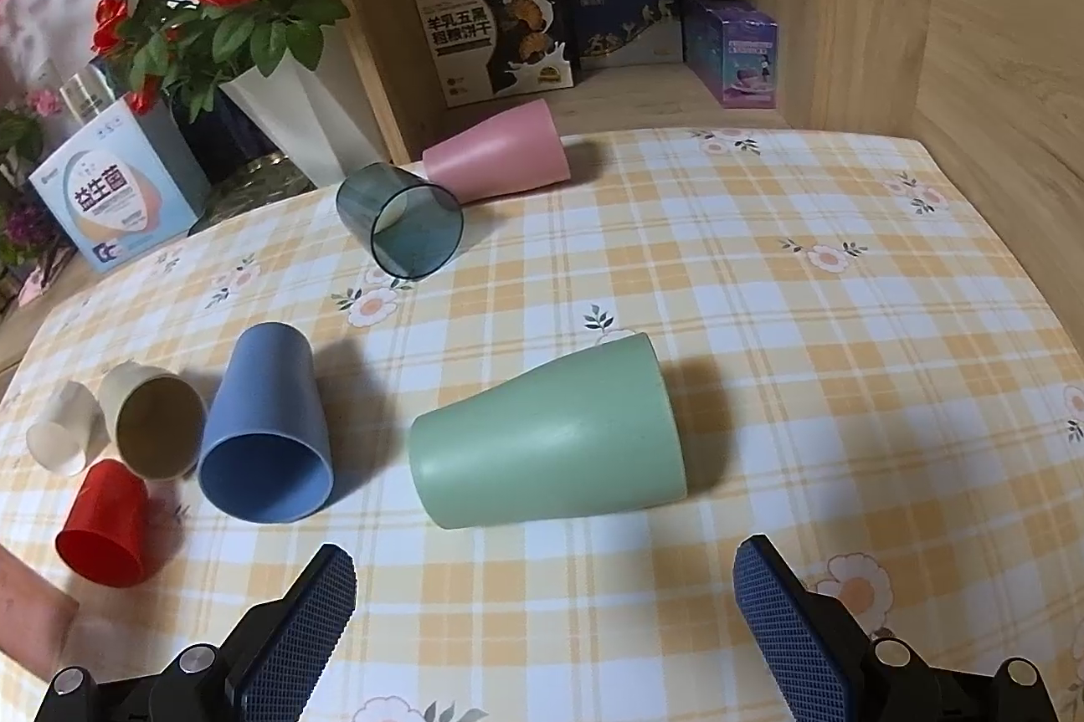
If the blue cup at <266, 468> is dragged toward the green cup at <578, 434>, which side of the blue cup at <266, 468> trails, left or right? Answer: left
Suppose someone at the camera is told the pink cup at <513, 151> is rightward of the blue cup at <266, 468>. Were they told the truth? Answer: yes
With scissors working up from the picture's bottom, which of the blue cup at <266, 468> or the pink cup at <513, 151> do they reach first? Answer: the blue cup
